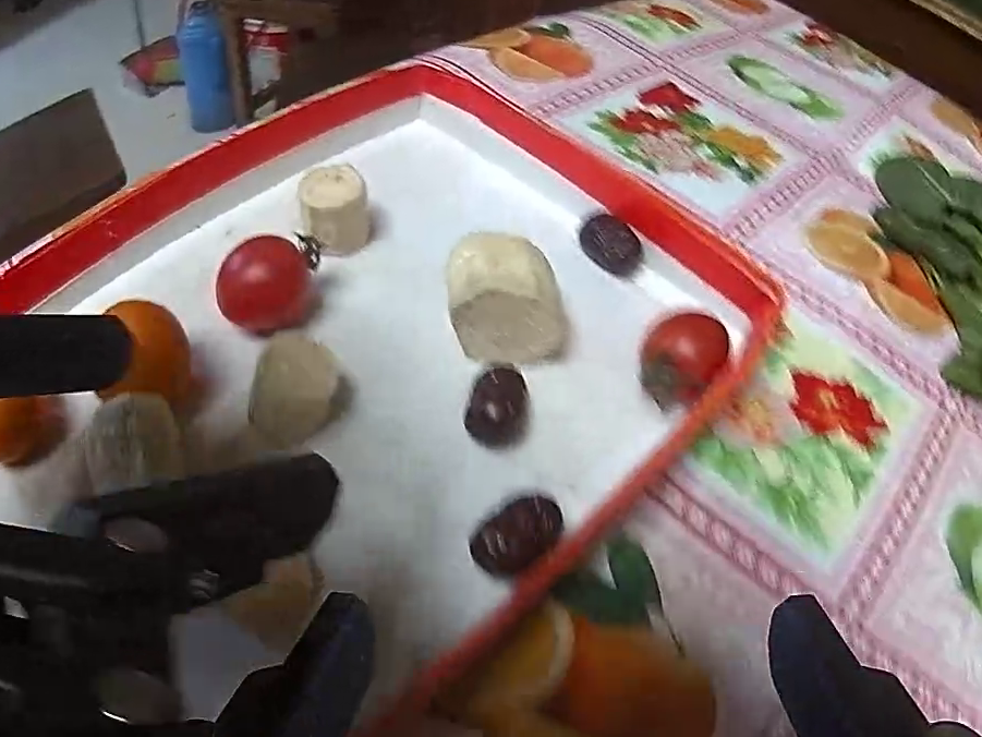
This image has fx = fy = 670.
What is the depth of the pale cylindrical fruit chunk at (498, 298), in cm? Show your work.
Actual size: about 3.3 cm
Edges: (449, 303), (558, 292)
Size in pixels = sqrt((558 - 449)^2 + (303 - 292)^2) = 110 px
Depth = focal length * actual size / size in pixels = 670 * 3.3 / 110 = 20.1 cm
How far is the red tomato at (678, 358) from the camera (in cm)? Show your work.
Actual size: about 3.2 cm
Edges: (645, 388), (720, 323)
Size in pixels = sqrt((720 - 645)^2 + (388 - 323)^2) = 99 px
Depth = focal length * actual size / size in pixels = 670 * 3.2 / 99 = 21.7 cm
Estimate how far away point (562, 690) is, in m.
0.166
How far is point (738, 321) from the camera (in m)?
0.240
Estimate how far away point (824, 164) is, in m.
0.339
